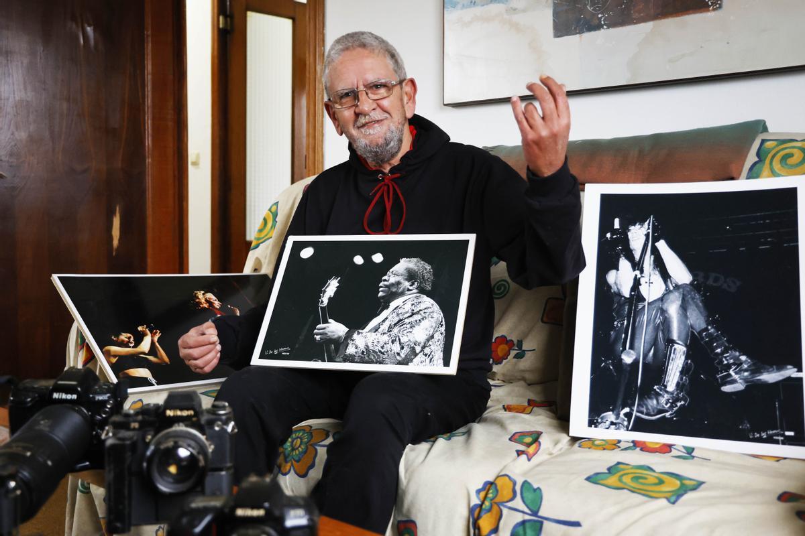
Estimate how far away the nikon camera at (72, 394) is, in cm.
79.8
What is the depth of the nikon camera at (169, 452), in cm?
66.5
